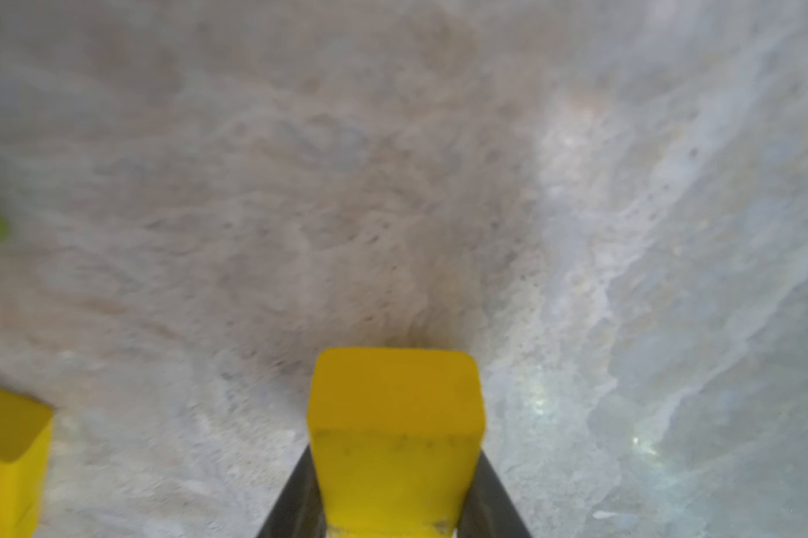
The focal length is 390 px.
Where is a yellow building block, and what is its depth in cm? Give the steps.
Location: (404, 461)
Edge pixels: (312, 453), (479, 453)
Size in pixels = 479 − 312 = 167 px
Actual size ≈ 3.0 cm
Depth = focal length × actual size / size in pixels = 390 × 3.0 / 167 = 7.0 cm
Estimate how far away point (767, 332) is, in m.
0.079
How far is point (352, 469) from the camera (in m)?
0.072
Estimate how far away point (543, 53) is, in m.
0.054
